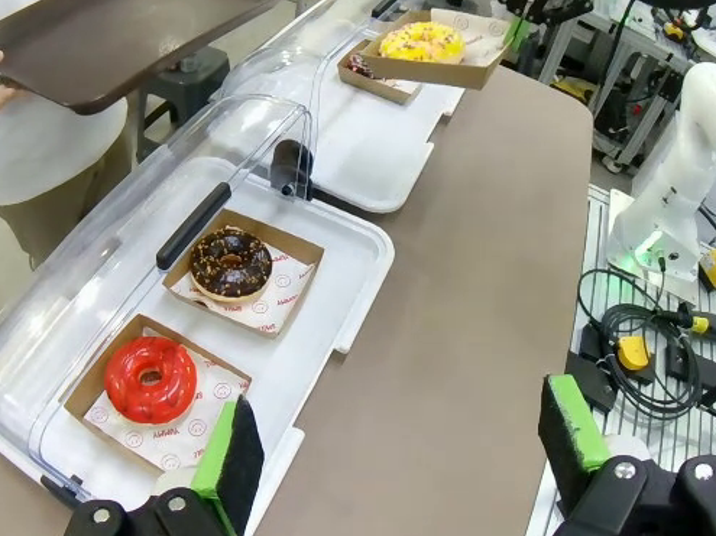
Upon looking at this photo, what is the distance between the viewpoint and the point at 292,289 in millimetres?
599

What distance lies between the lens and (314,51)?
1.994ft

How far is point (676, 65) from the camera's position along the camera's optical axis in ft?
6.168

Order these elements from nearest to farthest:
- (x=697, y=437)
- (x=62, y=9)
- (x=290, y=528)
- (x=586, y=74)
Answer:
(x=290, y=528) < (x=62, y=9) < (x=697, y=437) < (x=586, y=74)

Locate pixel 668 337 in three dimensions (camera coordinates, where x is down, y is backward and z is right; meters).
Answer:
(0.133, -0.849, 0.574)

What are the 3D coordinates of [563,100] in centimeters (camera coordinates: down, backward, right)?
(-34.7, -100.2, 43.1)

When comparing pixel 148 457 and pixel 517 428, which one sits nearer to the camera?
pixel 148 457

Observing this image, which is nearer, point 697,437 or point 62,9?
point 62,9

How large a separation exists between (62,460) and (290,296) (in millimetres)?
306

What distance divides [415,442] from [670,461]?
0.498 meters

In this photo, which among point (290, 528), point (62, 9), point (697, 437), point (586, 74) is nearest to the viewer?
point (290, 528)

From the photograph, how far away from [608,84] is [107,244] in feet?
7.913

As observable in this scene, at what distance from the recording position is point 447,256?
68.4cm

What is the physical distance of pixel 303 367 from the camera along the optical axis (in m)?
0.544

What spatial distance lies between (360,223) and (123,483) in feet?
1.332

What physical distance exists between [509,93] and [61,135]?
2.679 feet

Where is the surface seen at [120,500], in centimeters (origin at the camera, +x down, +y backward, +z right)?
(21.8, -42.1, -21.8)

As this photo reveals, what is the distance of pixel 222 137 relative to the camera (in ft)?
1.593

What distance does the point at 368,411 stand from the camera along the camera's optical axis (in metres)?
0.538

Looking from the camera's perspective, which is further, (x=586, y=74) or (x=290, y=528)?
(x=586, y=74)

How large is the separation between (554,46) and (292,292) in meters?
2.136

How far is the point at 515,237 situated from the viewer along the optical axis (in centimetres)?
73.1

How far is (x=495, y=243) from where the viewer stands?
715 millimetres
